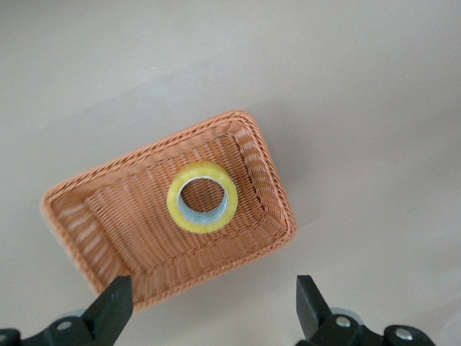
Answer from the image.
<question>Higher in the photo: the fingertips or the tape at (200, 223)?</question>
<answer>The tape at (200, 223).</answer>
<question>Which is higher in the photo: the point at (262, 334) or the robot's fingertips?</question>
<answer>The robot's fingertips.</answer>
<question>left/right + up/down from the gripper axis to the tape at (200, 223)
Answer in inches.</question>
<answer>Left: 1.7 inches, down: 1.6 inches.</answer>
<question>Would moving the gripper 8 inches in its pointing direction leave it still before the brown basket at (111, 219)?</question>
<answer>Yep.</answer>
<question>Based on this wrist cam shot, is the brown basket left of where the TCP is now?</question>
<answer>Yep.</answer>
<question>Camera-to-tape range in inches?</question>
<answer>18.0 inches.</answer>
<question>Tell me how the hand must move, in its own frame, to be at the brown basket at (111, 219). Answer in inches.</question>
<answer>Left: 7.9 inches, down: 1.6 inches, forward: 12.4 inches.</answer>
